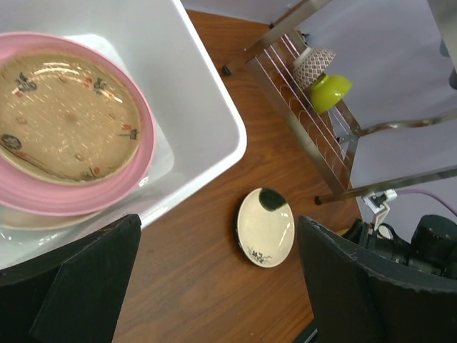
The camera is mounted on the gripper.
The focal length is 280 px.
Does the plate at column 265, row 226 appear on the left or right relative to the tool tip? right
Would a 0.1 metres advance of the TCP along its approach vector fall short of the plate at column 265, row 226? yes
